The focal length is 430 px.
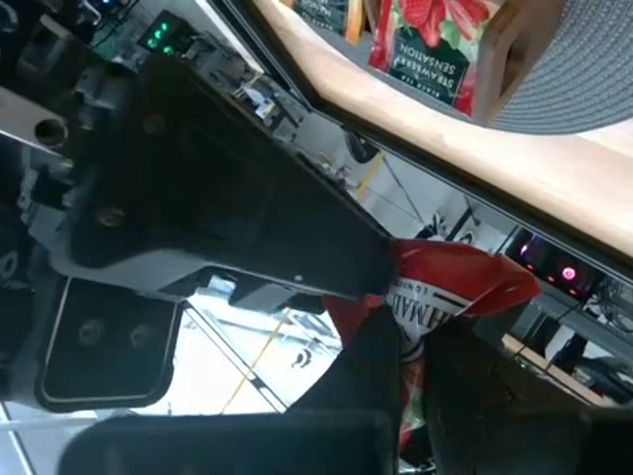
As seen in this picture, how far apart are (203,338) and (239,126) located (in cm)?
440.3

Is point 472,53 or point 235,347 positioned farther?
point 235,347

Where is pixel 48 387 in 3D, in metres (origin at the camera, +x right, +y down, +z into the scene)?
(-0.081, 0.045, 0.137)

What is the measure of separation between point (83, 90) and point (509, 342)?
2677 millimetres

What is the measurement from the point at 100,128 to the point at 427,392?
10.0 centimetres

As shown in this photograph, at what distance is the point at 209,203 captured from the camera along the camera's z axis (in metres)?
0.113

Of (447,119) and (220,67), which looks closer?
(447,119)

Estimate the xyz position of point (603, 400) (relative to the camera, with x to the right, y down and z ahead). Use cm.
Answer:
(153.1, 87.3, 210.9)

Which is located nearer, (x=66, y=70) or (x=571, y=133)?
(x=66, y=70)

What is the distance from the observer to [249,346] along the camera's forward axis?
4108 millimetres

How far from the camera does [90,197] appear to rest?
4.17 inches

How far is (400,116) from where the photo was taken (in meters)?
0.466

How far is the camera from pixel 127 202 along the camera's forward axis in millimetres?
110

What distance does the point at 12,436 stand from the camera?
3.696m

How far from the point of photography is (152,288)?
125 millimetres

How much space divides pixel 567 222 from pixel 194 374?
4.208 meters

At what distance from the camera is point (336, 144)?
4731 mm

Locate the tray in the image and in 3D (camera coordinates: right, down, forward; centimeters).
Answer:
[430,46], at (5.6, -9.3, 20.4)
